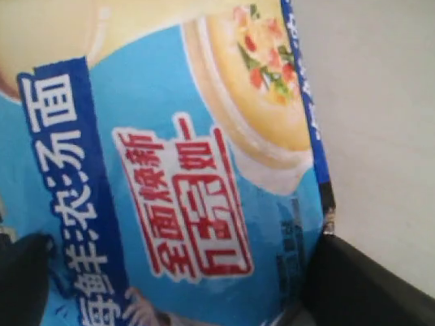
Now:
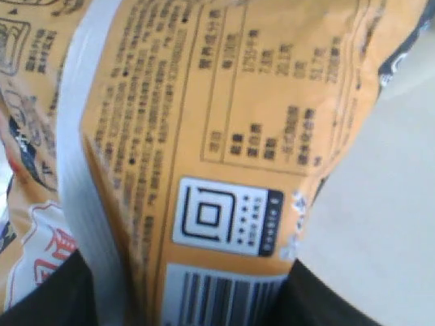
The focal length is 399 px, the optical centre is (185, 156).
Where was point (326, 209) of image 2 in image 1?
out of view
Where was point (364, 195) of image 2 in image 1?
out of view
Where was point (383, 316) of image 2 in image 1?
out of view
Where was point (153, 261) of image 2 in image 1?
moved
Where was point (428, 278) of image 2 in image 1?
out of view
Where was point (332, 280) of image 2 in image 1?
out of view
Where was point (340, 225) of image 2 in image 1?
out of view
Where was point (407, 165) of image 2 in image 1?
out of view
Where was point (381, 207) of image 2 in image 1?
out of view
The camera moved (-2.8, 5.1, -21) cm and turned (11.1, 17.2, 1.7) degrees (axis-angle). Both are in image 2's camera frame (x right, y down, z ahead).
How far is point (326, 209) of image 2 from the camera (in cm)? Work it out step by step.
Same point in image 1: out of view, so can't triangulate
Estimated depth: about 32.0 cm
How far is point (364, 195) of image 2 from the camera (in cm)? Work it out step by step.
Same point in image 1: out of view, so can't triangulate
Estimated depth: about 31.6 cm
